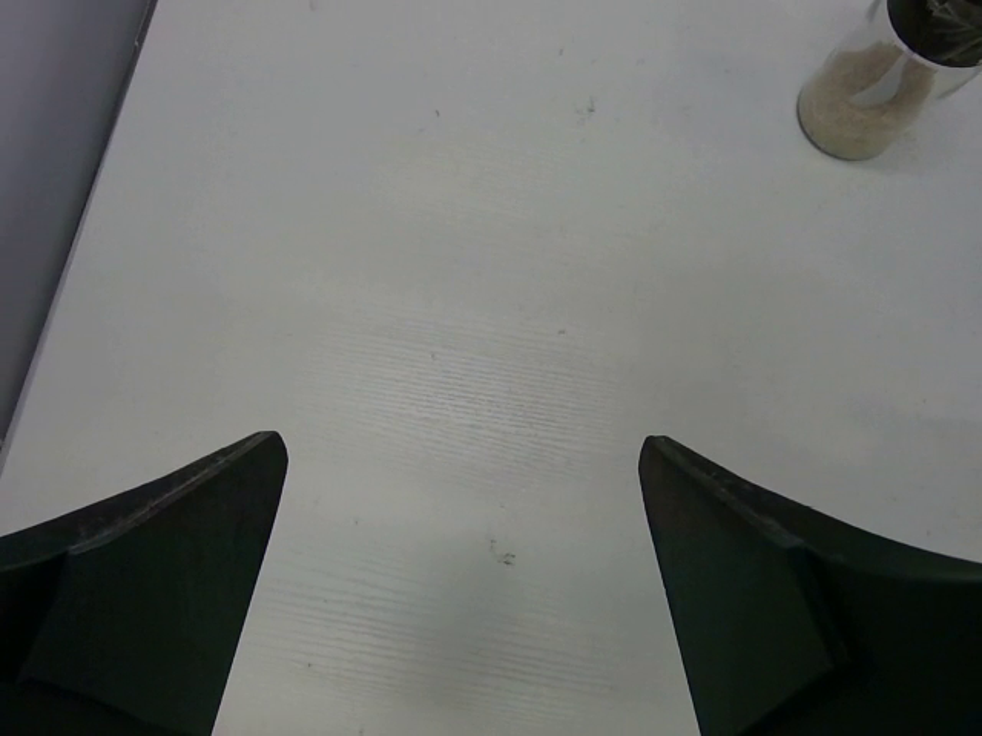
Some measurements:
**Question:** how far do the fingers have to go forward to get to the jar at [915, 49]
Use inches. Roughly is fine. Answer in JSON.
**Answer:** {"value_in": 9}

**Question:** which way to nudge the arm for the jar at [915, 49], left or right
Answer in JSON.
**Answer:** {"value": "right"}

